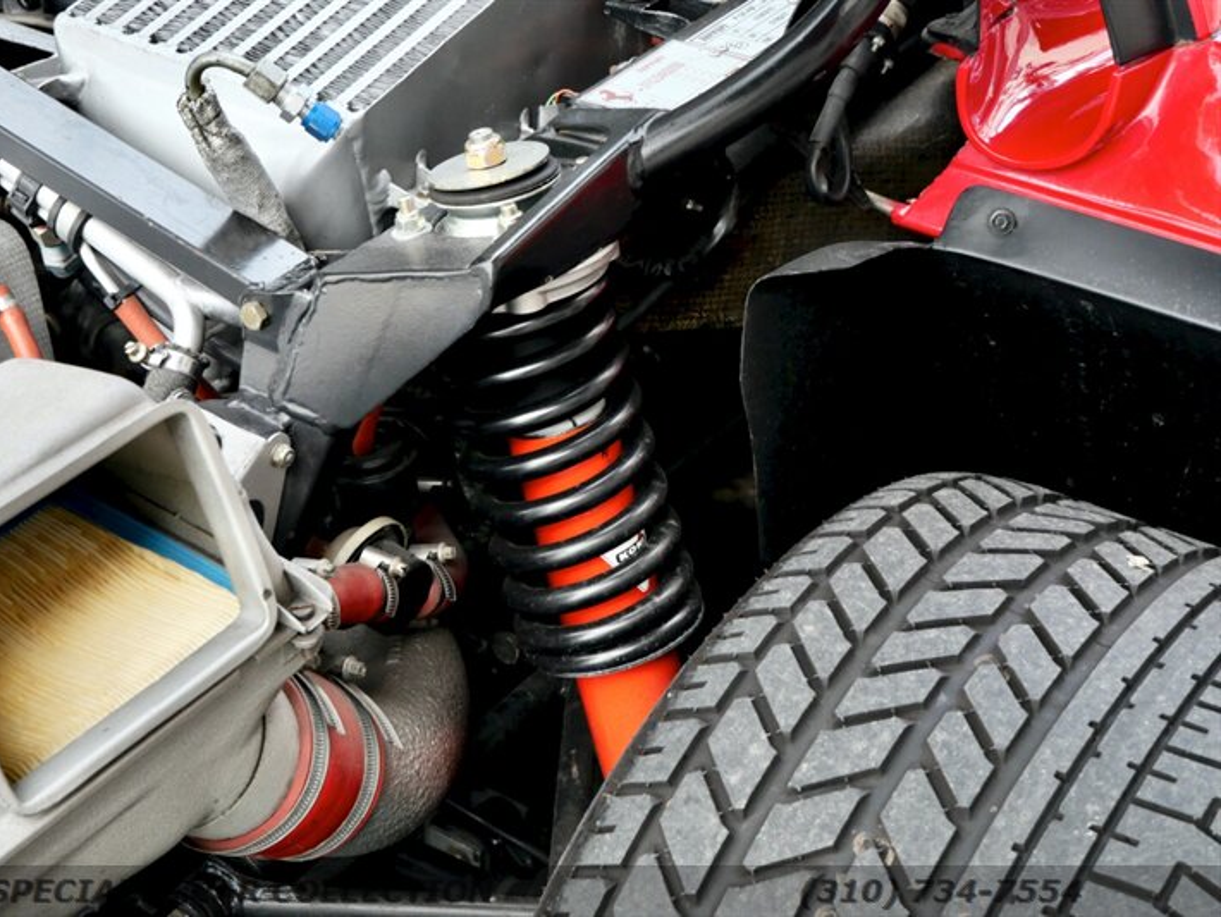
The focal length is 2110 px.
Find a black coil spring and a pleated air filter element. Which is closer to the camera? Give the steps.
Black coil spring: at (549, 398), depth: about 126.1 cm
Pleated air filter element: at (71, 621), depth: about 104.6 cm
Comparison: 104.6 < 126.1
Closer to the camera: pleated air filter element
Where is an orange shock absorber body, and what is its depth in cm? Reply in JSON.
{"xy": [623, 685], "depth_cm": 130.3}
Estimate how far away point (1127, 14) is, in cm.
111.6
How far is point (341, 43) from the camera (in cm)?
133.3
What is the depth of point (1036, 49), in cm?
121.2
